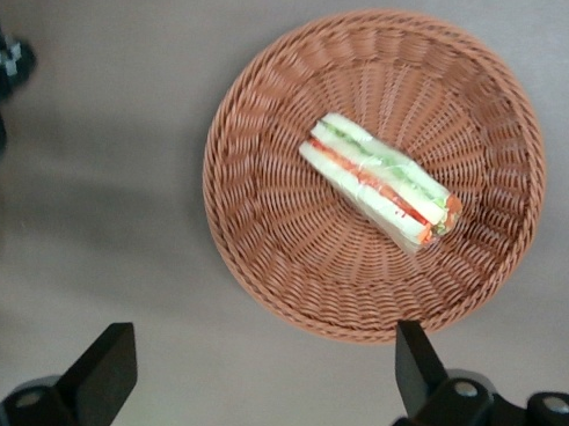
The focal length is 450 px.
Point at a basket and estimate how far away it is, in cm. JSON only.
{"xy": [284, 243], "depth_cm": 44.3}
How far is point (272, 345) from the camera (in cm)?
48.3
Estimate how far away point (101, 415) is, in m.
0.121
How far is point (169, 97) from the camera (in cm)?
42.2
